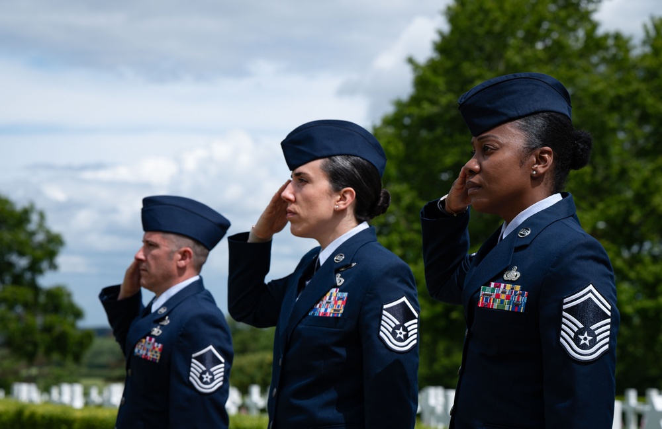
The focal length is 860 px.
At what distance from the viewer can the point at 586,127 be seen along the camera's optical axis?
22.7 meters

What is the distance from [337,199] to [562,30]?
22.0m

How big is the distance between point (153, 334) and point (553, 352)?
9.78 feet

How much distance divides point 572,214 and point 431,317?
65.2ft

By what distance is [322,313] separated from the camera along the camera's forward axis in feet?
11.9

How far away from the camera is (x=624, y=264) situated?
22.1m

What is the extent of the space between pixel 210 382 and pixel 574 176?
18.7 m

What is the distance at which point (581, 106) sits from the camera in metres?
23.0

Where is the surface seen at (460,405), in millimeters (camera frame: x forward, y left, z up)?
(2873, -430, -636)

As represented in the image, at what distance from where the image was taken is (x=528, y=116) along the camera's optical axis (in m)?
2.93

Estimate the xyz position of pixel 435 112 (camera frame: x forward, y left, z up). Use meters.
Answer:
(23.39, -2.82, 2.78)

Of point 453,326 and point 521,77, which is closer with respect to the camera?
point 521,77

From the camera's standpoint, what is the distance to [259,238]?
4.37 m

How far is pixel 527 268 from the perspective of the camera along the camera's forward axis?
280 centimetres

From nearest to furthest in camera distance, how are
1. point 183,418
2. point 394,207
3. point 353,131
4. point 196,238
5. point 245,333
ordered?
point 353,131 → point 183,418 → point 196,238 → point 394,207 → point 245,333

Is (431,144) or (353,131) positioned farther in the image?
(431,144)

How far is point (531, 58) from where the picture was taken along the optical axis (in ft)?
73.0

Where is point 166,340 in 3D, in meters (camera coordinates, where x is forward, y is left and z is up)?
(4.94, 0.94, -0.72)

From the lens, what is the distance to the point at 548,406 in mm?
2590

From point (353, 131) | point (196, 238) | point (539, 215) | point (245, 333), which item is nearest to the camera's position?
point (539, 215)

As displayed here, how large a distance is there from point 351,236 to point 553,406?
1.44 metres

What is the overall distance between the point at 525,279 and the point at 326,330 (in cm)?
104

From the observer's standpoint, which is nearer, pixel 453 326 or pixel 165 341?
pixel 165 341
